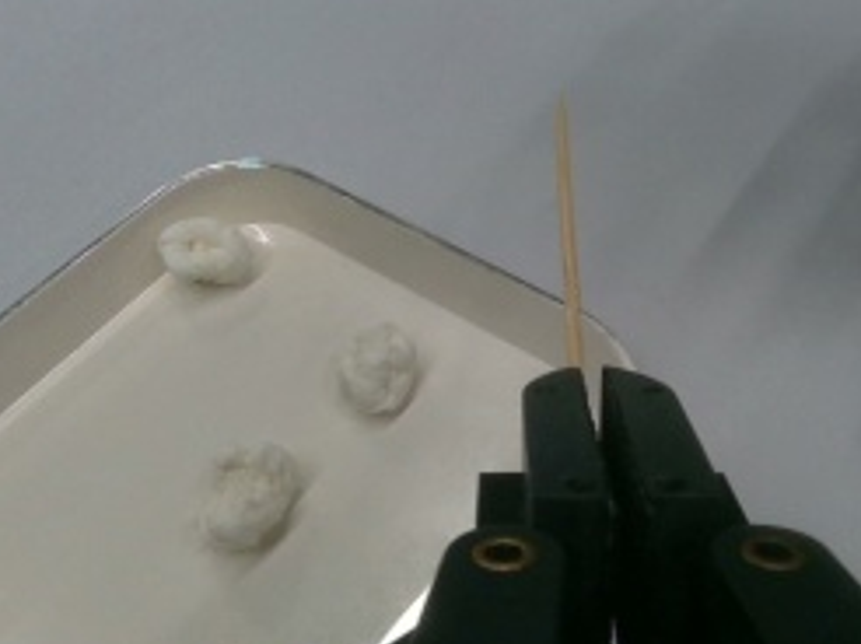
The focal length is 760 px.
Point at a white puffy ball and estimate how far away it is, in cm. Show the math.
Position in the image: (379, 358)
Endpoints: (378, 327), (378, 414)
Span in the image = 414 - 327 = 87 px
True span ~ 2.2 cm
Distance from the camera = focal length * true span / span in the image = 760 * 2.2 / 87 = 19.2 cm
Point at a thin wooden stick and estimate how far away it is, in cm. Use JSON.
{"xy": [565, 148], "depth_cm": 24.7}
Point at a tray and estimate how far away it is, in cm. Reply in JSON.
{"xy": [1, 572], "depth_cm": 17.2}
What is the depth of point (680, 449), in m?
0.084
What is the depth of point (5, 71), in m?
0.273
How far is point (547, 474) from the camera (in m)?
0.081
